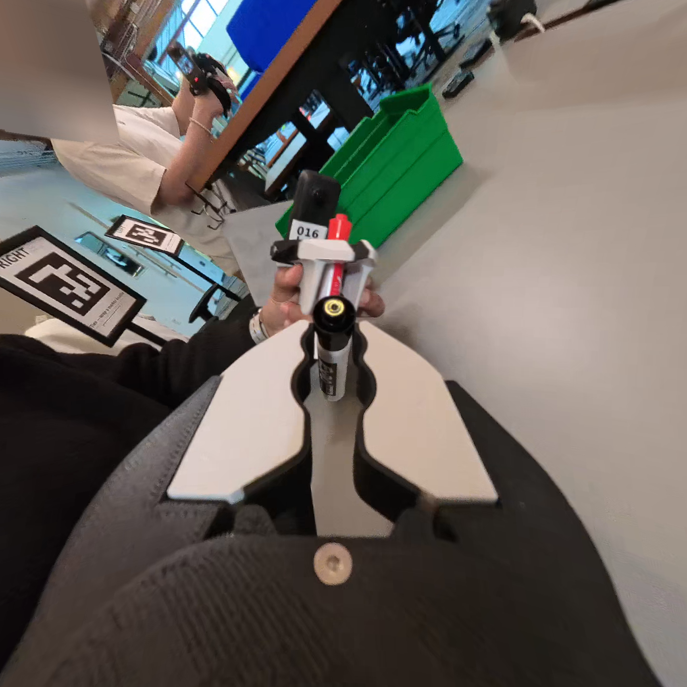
(1) How far off is the spot at pixel (388,191) from whoever took this picture? Round it. Spell it out.
Solution: forty-three centimetres
(2) Between the spot at pixel (451,184) and the spot at pixel (220,238), which is further from where the shot was taken?
Solution: the spot at pixel (220,238)
(3) Estimate depth: the spot at pixel (422,527). Round it. Spell it out.
Solution: six centimetres
(4) need distance the spot at pixel (357,198) to the spot at pixel (451,184)
Round it. Spell it out.
Solution: twelve centimetres
